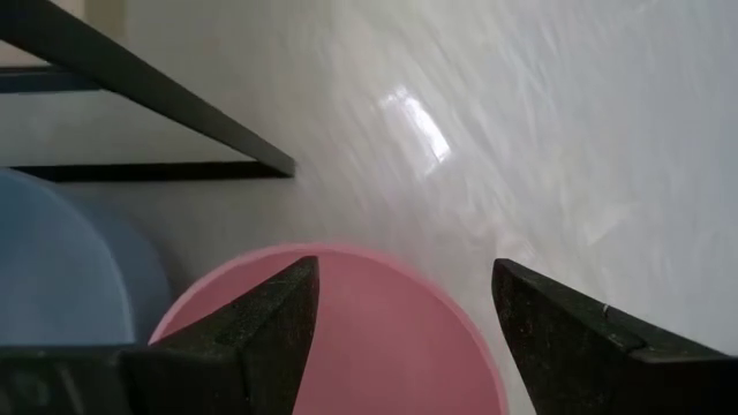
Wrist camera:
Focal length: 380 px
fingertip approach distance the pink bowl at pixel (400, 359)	68 millimetres
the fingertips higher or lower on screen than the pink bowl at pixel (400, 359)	higher
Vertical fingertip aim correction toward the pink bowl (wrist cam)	down
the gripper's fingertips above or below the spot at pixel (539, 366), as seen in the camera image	above
